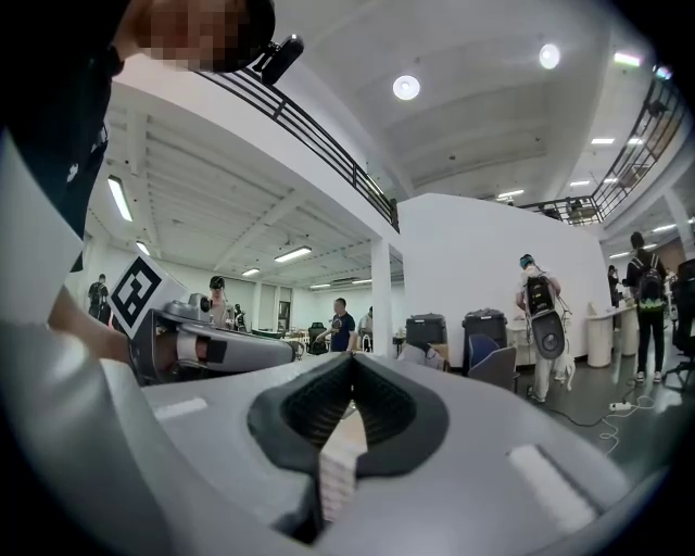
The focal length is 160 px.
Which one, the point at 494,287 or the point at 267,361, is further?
the point at 494,287

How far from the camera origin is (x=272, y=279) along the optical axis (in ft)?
18.744

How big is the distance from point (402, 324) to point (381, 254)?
3566 millimetres

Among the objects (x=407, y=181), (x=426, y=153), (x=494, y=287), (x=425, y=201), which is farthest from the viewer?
(x=407, y=181)

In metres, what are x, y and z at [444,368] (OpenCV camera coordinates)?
(0.934, 0.952, 1.371)

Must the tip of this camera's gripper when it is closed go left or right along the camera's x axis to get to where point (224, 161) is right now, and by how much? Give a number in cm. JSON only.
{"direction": "left", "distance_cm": 135.4}

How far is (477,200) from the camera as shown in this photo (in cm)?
263.4

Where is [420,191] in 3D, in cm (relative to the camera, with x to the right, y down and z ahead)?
(288.1, -340.2, 606.7)

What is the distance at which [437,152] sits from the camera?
14.537ft

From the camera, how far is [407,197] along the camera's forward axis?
5289mm

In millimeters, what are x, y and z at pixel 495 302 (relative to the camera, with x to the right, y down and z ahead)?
(2389, 477, 2166)

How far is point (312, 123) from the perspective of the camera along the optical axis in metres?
2.084

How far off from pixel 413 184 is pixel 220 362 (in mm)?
7385

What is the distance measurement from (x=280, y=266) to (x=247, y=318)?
2.526m

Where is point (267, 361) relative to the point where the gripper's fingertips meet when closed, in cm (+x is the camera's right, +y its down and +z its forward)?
(-6.6, 2.4, 1.8)

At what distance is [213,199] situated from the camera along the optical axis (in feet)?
5.920

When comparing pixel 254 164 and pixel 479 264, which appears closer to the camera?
pixel 254 164

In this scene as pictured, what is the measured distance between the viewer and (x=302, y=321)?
584.6 centimetres

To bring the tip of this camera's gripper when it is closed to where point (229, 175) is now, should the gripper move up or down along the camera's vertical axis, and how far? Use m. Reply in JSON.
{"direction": "up", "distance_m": 1.209}

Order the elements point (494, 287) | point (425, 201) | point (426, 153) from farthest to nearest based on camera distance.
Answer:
point (426, 153) → point (425, 201) → point (494, 287)

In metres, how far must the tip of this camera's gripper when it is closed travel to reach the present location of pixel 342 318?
2.635

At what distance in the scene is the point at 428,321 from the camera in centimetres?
214.6

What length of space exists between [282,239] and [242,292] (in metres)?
3.708

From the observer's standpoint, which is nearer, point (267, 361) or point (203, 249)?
point (267, 361)

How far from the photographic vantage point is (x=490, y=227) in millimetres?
2416

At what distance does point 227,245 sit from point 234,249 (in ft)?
1.076

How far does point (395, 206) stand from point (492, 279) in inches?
105.21
